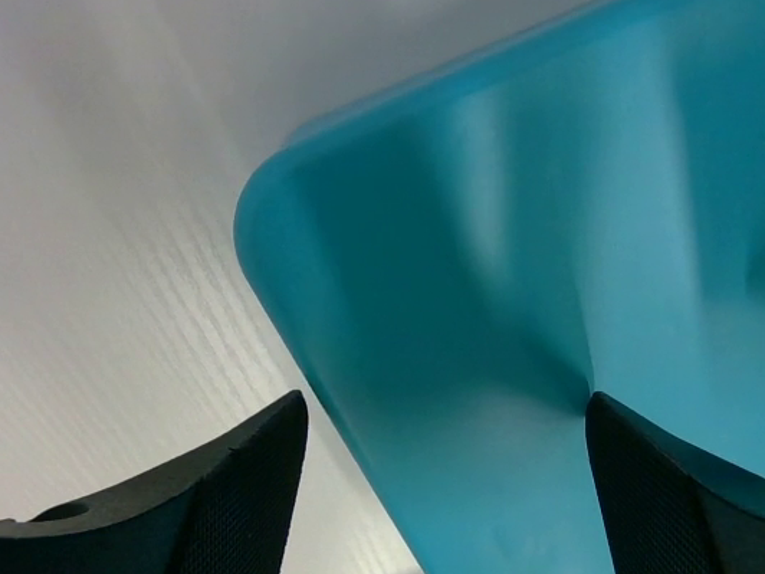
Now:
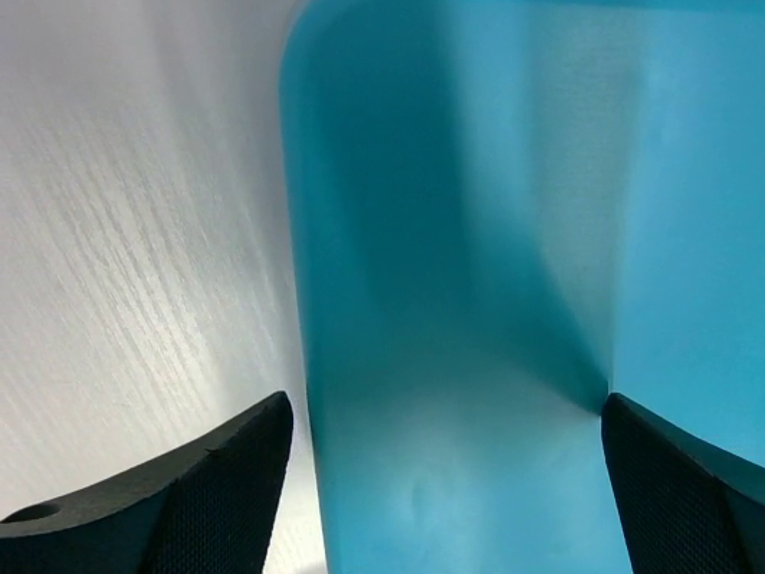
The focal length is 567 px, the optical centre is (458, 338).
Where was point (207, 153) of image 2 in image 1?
[210, 212]
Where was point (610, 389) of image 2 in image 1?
[592, 388]
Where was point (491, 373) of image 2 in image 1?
[463, 384]
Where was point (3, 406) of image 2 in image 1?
[72, 452]
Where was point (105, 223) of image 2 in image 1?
[133, 284]
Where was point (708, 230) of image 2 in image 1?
[657, 223]
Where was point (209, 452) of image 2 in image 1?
on the gripper
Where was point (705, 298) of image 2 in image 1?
[670, 290]
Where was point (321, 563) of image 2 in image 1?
out of view
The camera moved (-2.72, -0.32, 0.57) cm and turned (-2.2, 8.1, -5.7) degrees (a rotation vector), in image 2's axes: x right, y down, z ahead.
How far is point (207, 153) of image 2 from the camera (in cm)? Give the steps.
Match in image 1: (210, 212)
Lens distortion: small
Corrected for the turn = (210, 212) rotated by (2.2, -8.1, 5.7) degrees = (121, 148)
Shift in x = 121 - 207 = -86 px
Pixels from centre = 121 - 458 = -337 px
Depth = (focal length * move right - pixels from centre * move ahead) / shift = (567 * (-2.72) - (-337) * 0.57) / (-86) = (-1542.24 - (-192.09)) / (-86) = -1350.15 / (-86) = 15.7 cm
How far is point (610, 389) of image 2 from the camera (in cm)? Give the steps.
Match in image 1: (592, 388)
Lens distortion: small
Corrected for the turn = (592, 388) rotated by (2.2, -8.1, 5.7) degrees = (505, 374)
Shift in x = 505 - 610 = -105 px
Pixels from centre = 505 - 458 = 47 px
Depth = (focal length * move right - pixels from centre * move ahead) / shift = (567 * (-2.72) - 47 * 0.57) / (-105) = (-1542.24 - 26.79) / (-105) = -1569.03 / (-105) = 14.9 cm
